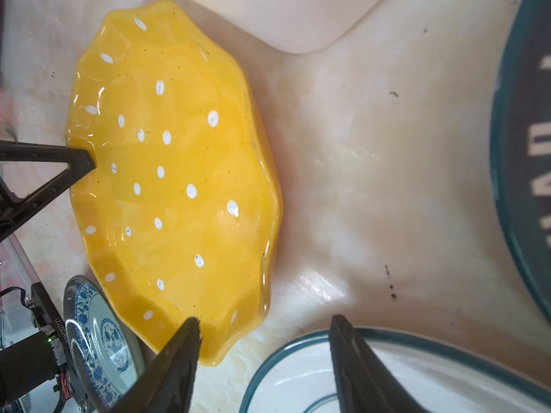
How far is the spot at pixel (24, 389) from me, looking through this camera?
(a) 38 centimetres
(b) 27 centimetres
b
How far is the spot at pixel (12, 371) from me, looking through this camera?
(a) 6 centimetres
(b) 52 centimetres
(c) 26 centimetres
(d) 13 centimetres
c
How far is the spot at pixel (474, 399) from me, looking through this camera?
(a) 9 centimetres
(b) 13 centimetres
a
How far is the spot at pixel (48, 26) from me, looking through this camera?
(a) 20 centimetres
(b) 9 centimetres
a
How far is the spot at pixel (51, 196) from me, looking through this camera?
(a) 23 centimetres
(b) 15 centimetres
b
